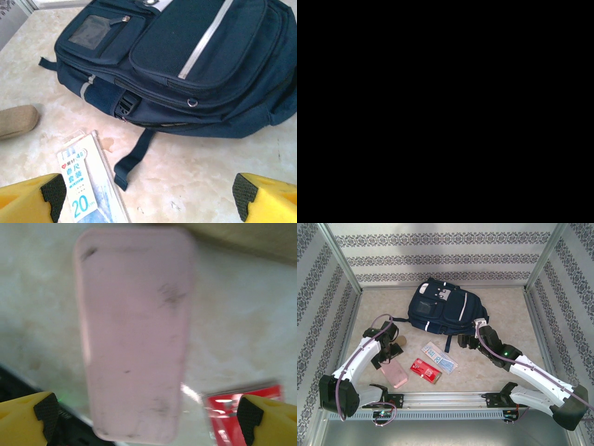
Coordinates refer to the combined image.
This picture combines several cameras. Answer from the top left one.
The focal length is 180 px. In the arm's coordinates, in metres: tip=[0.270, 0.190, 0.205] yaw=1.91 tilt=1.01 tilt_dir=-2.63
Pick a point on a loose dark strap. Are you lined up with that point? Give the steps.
Loose dark strap: at (134, 158)
Where the gripper would land if it went straight down: (185, 207)
Error right in the image ≈ -0.075 m
Error up in the image ≈ 0.074 m
Image right, in the arm's axes = (cos(yaw), sin(yaw)) = (cos(1.91), sin(1.91)) = (-0.333, 0.943)
Image up, in the arm's axes = (-sin(yaw), cos(yaw)) = (-0.943, -0.333)
Move = error right × image right + error up × image up = -0.075 × (-0.333, 0.943) + 0.074 × (-0.943, -0.333) = (-0.045, -0.095) m
Goal = tip + move = (0.270, 0.190) + (-0.045, -0.095) = (0.225, 0.095) m
Length of the move = √((-0.045)² + (-0.095)²) = 0.105 m
Lined up (within 0.02 m)? 0.105 ≥ 0.02, so no
